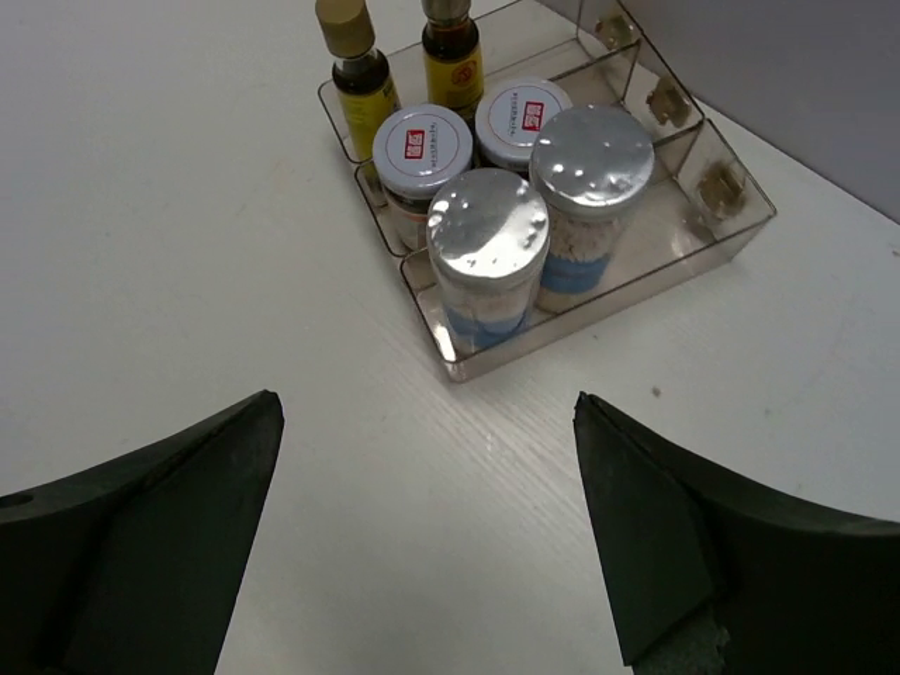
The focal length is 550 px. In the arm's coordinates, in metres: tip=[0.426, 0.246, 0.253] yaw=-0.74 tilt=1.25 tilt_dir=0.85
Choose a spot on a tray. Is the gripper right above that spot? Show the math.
Tray: at (705, 207)
Going straight down, the gripper lands at: (463, 493)
Offset right in the image ≈ 0.171 m
Offset up in the image ≈ 0.188 m
Image right, in the arm's axes = (cos(yaw), sin(yaw)) = (cos(-0.74), sin(-0.74)) = (0.738, -0.674)
Image up, in the arm's axes = (-sin(yaw), cos(yaw)) = (0.674, 0.738)
Move = offset right × image right + offset up × image up = 0.171 × (0.738, -0.674) + 0.188 × (0.674, 0.738) = (0.253, 0.023) m
New position = tip + move = (0.426, 0.246) + (0.253, 0.023) = (0.679, 0.269) m
Distance to move = √(0.253² + 0.023²) = 0.254 m
Lined up (within 0.02 m)? 0.254 ≥ 0.02, so no
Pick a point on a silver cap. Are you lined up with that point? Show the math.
Silver cap: at (592, 155)
Going straight down, the gripper lands at: (463, 493)
Offset right in the image ≈ 0.069 m
Offset up in the image ≈ 0.140 m
Image right, in the arm's axes = (cos(yaw), sin(yaw)) = (cos(-0.74), sin(-0.74)) = (0.738, -0.674)
Image up, in the arm's axes = (-sin(yaw), cos(yaw)) = (0.674, 0.738)
Move = offset right × image right + offset up × image up = 0.069 × (0.738, -0.674) + 0.140 × (0.674, 0.738) = (0.145, 0.057) m
New position = tip + move = (0.426, 0.246) + (0.145, 0.057) = (0.571, 0.303) m
Distance to move = √(0.145² + 0.057²) = 0.156 m
Lined up (within 0.02 m)? 0.156 ≥ 0.02, so no
